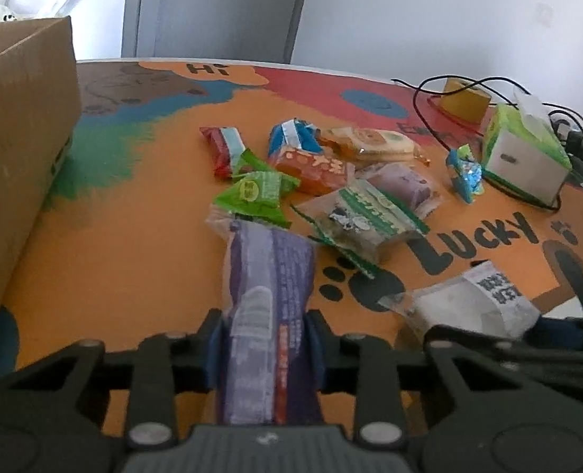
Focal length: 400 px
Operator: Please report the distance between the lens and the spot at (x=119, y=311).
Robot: about 16.7 cm
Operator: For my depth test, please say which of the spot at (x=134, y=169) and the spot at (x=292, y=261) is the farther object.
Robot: the spot at (x=134, y=169)
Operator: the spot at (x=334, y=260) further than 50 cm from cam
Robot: no
